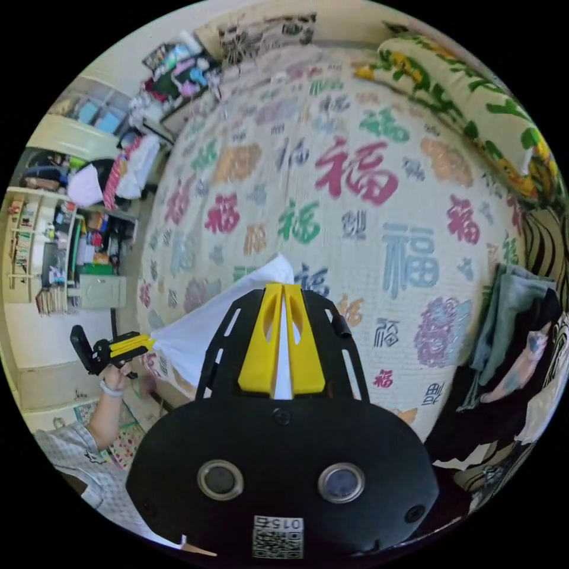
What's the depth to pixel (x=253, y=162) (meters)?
Around 0.425 m.
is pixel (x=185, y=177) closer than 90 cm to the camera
Yes.
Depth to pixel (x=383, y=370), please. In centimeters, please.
Around 31.8 cm.
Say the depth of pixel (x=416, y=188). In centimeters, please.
Around 28.8 cm.
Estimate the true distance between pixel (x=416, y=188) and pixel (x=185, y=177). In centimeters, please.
Around 82.2 cm.
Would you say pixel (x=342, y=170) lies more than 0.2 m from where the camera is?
Yes.
